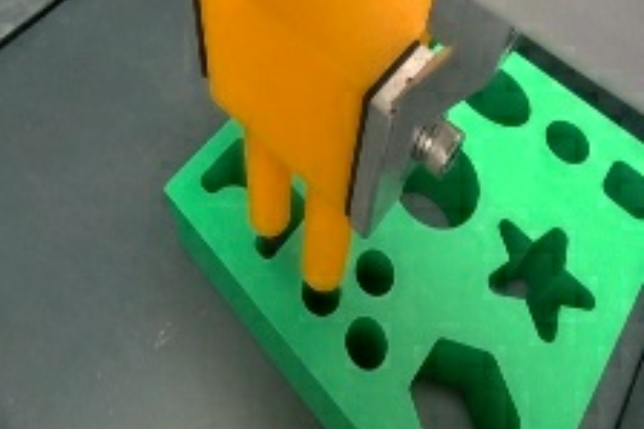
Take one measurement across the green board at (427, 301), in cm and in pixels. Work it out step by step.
Physical span: about 24.2 cm
Edges: (306, 397), (634, 140)
Span in the image = sqrt((634 - 306)^2 + (397 - 140)^2) = 417 px
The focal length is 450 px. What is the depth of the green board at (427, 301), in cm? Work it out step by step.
Distance = focal length * physical span / span in the image = 450 * 24.2 / 417 = 26.1 cm
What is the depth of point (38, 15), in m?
0.417
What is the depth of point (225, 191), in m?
0.275
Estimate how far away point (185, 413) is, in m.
0.272
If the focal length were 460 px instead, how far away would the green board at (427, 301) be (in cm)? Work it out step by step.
Distance = focal length * physical span / span in the image = 460 * 24.2 / 417 = 26.7 cm
